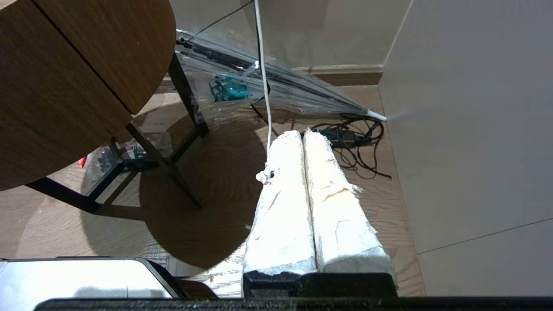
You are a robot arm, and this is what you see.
The point at 116,55 vs the floor @ 208,203, which is nearer the lens? Answer: The point at 116,55.
The point at 388,94 vs the point at 475,52, which is nearer the lens? Answer: The point at 475,52.
The point at 489,36 vs the point at 39,167, which is nearer the lens? Answer: The point at 39,167.
The point at 96,263 vs the point at 308,79, which is nearer the lens? Answer: The point at 96,263.
Please determine how far apart the floor @ 208,203 and the point at 475,52 are. Answer: 0.663 m.
how far is the point at 308,79 from the point at 39,167 in real life Answer: 0.630 m.
Between the point at 96,263 and the point at 388,94, what's the distance? Answer: 0.775 m.
